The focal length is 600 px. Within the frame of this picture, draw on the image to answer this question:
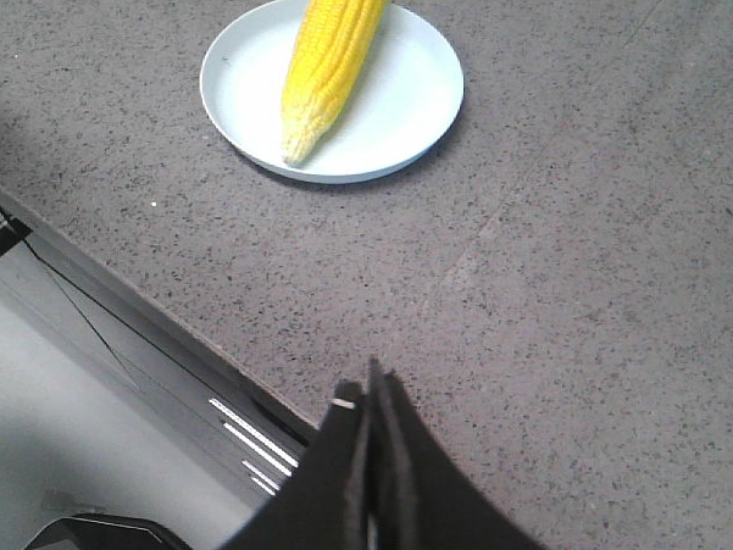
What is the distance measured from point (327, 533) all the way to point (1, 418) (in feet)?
4.183

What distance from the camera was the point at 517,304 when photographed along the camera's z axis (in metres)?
0.357

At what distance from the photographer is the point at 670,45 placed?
0.485m

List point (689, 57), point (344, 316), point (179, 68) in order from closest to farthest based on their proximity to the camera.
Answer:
1. point (344, 316)
2. point (179, 68)
3. point (689, 57)

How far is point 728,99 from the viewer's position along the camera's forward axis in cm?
45.6

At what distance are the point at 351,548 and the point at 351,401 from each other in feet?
0.130

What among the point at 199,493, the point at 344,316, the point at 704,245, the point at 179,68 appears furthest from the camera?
the point at 199,493

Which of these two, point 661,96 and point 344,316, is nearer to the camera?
point 344,316

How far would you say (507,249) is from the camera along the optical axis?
1.235 feet

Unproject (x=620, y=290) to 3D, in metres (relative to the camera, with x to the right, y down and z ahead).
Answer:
(0.152, 0.009, 0.365)

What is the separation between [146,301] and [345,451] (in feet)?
0.949

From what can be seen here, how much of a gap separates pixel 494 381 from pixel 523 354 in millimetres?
25

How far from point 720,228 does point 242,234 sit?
30.6cm

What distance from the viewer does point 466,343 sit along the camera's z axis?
0.343 m

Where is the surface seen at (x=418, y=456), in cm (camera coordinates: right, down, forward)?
(0.7, 2.5, 8.5)

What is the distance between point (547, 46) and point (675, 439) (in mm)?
310

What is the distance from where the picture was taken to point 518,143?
42.3 cm

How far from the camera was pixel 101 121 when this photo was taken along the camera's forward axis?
1.359 ft

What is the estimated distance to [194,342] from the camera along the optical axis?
0.343 m

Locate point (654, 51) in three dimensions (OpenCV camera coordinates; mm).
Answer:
(229, -178, 480)

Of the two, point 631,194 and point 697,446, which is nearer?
point 697,446

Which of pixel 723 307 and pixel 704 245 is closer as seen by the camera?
pixel 723 307

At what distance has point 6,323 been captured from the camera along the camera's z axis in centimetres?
122.0
